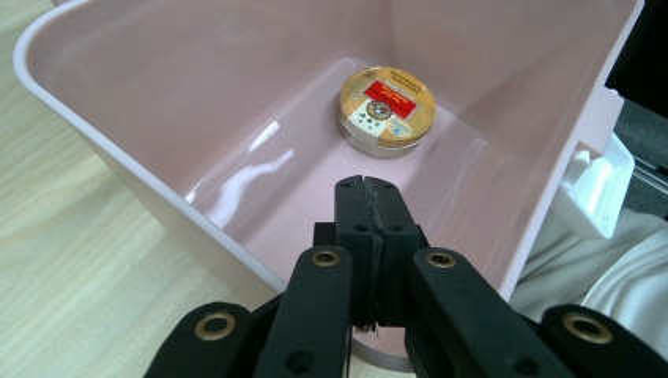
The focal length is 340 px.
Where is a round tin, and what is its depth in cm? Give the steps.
Location: (386, 98)
Endpoints: (339, 111), (434, 111)
Apparent span = 434 - 339 = 95 px
Actual span ~ 6.6 cm
Depth = focal length * actual span / apparent span = 340 * 6.6 / 95 = 23.6 cm
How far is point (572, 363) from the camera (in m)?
0.053
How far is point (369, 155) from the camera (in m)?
0.245
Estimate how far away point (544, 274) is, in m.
0.252
